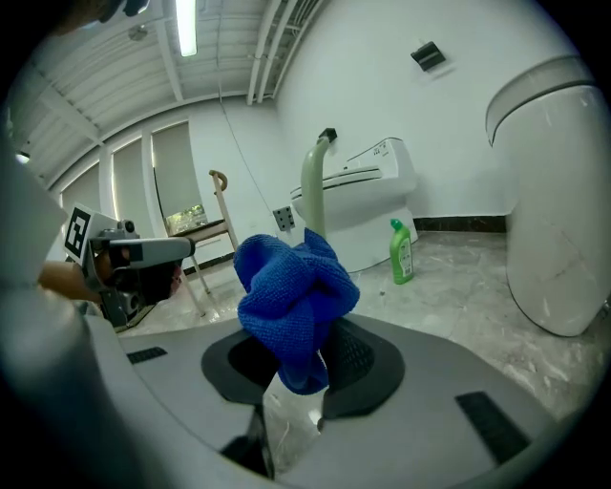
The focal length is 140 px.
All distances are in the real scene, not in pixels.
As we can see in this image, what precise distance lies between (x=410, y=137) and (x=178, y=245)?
1222 mm

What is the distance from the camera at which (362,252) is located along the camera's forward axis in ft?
2.147

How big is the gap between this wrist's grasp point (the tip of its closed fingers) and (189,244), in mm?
150

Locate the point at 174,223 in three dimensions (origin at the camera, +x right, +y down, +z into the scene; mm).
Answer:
(-2077, -314, 1776)

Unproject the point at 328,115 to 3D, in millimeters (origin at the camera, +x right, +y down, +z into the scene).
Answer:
(220, -1318, 1195)

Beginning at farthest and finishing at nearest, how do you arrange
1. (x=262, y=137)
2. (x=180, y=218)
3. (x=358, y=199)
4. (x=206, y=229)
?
1. (x=262, y=137)
2. (x=180, y=218)
3. (x=206, y=229)
4. (x=358, y=199)

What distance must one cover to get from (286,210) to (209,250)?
6.143 ft

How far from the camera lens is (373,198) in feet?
1.901

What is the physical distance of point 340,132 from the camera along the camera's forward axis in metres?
1.186

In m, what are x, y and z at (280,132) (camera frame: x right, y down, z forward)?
(-0.470, -1.911, 2.117)

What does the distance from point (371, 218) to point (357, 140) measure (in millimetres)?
892

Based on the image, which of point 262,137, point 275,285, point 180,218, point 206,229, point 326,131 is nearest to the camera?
point 275,285

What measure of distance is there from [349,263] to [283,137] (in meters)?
2.517

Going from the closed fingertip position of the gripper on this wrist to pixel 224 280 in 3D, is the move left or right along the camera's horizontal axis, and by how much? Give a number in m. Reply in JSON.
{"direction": "left", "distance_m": 0.697}

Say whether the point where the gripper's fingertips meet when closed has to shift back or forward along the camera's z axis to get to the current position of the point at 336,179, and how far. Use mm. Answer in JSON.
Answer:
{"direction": "forward", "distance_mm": 396}

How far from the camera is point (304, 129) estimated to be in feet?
5.343

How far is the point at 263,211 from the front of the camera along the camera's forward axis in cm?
214.0

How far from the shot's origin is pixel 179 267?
157 mm

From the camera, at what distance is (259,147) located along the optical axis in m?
2.026

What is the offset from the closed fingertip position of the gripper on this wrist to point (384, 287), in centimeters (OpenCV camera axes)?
(28.8, 11.1, 37.6)

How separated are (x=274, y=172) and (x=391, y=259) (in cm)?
221.6

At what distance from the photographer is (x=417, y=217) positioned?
0.888 m

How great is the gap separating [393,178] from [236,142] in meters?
2.390

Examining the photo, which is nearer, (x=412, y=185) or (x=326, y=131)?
(x=412, y=185)

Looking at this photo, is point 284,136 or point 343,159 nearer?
point 343,159

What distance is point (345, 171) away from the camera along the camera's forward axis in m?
0.507

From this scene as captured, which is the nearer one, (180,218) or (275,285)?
(275,285)
